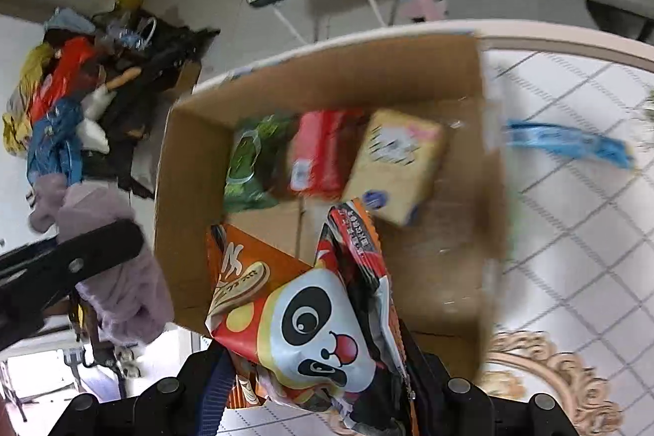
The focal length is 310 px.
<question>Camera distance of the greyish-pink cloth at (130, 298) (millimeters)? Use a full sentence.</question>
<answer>The greyish-pink cloth at (130, 298) sits 132 mm from the camera.</answer>
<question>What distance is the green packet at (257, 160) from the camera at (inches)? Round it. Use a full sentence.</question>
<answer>The depth of the green packet at (257, 160) is 13 in.</answer>
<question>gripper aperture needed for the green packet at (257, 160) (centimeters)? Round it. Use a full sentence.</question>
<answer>The width of the green packet at (257, 160) is 7 cm.</answer>
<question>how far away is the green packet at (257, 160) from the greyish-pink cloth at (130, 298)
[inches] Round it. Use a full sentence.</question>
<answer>Measured point to point, the greyish-pink cloth at (130, 298) and the green packet at (257, 160) are 9 in apart.</answer>
